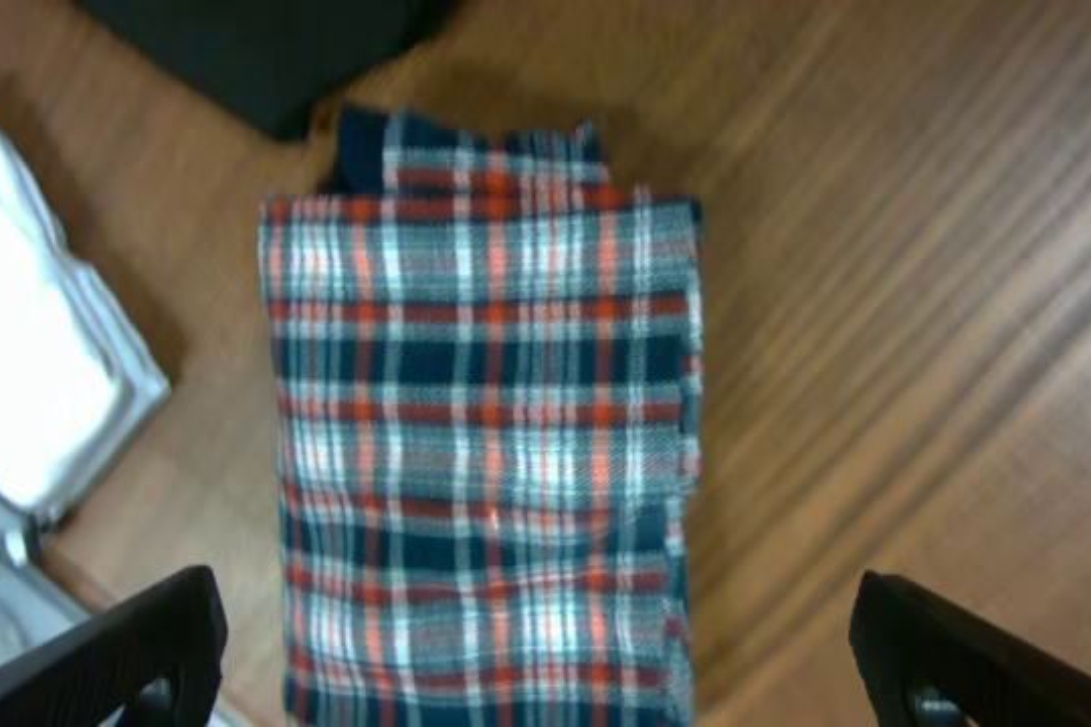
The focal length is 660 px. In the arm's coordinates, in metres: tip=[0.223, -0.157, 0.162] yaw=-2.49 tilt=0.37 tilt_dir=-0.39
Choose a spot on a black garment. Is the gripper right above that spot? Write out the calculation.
Black garment: at (265, 53)
Spot straight below the gripper: (630, 419)
Offset right in the image ≈ -0.144 m
Offset up in the image ≈ 0.135 m
Image right, in the arm's axes = (cos(yaw), sin(yaw)) = (cos(-2.49), sin(-2.49)) = (-0.795, -0.606)
Image up, in the arm's axes = (-sin(yaw), cos(yaw)) = (0.606, -0.795)
Move = offset right * image right + offset up * image up = -0.144 * (-0.795, -0.606) + 0.135 * (0.606, -0.795) = (0.196, -0.020) m
Target = tip + move = (0.223, -0.157) + (0.196, -0.020) = (0.419, -0.177) m
Length of the move = sqrt(0.196^2 + (-0.020)^2) = 0.197 m
Lined up (within 0.02 m)? 0.197 >= 0.02, so no
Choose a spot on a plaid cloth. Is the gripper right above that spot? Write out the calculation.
Plaid cloth: at (481, 289)
Spot straight below the gripper: (630, 419)
Offset right in the image ≈ -0.053 m
Offset up in the image ≈ 0.044 m
Image right, in the arm's axes = (cos(yaw), sin(yaw)) = (cos(-2.49), sin(-2.49)) = (-0.795, -0.606)
Image up, in the arm's axes = (-sin(yaw), cos(yaw)) = (0.606, -0.795)
Move = offset right * image right + offset up * image up = -0.053 * (-0.795, -0.606) + 0.044 * (0.606, -0.795) = (0.069, -0.003) m
Target = tip + move = (0.223, -0.157) + (0.069, -0.003) = (0.292, -0.160) m
Length of the move = sqrt(0.069^2 + (-0.003)^2) = 0.069 m
Lined up (within 0.02 m)? 0.069 >= 0.02, so no
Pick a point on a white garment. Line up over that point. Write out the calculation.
White garment: at (37, 372)
Spot straight below the gripper: (630, 419)
Offset right in the image ≈ -0.269 m
Offset up in the image ≈ 0.007 m
Image right, in the arm's axes = (cos(yaw), sin(yaw)) = (cos(-2.49), sin(-2.49)) = (-0.795, -0.606)
Image up, in the arm's axes = (-sin(yaw), cos(yaw)) = (0.606, -0.795)
Move = offset right * image right + offset up * image up = -0.269 * (-0.795, -0.606) + 0.007 * (0.606, -0.795) = (0.218, 0.157) m
Target = tip + move = (0.223, -0.157) + (0.218, 0.157) = (0.441, 0.000) m
Length of the move = sqrt(0.218^2 + 0.157^2) = 0.269 m
Lined up before moving (within 0.02 m)? 0.269 >= 0.02, so no
